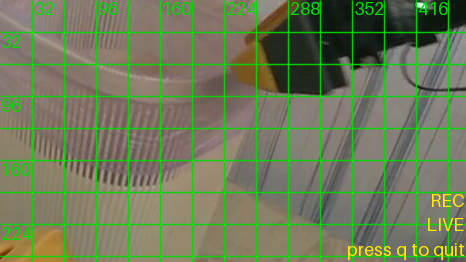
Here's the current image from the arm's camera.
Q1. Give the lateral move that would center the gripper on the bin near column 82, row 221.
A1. 15.4 cm left

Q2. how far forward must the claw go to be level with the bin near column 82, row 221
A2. 26.0 cm

